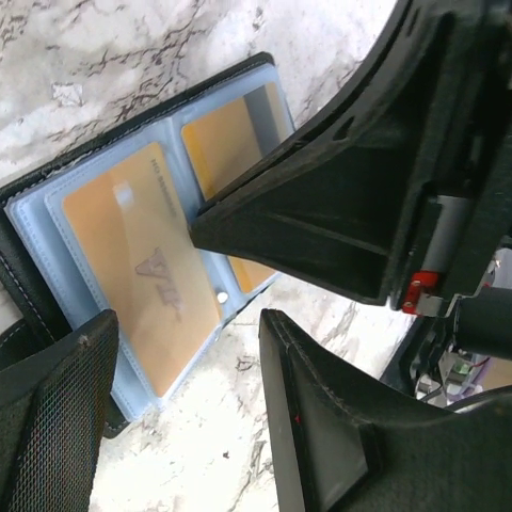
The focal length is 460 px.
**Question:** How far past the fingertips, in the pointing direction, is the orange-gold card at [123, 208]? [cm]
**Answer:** 4.2 centimeters.

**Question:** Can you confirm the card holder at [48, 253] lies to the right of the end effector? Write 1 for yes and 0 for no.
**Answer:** 0

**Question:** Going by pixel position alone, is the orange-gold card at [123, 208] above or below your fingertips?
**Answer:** Above.

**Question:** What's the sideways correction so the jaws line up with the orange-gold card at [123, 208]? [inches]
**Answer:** Left 1.0 inches.

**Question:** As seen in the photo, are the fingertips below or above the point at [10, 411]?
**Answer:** Above.

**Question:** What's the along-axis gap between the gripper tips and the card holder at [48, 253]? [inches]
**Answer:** 0.7 inches.

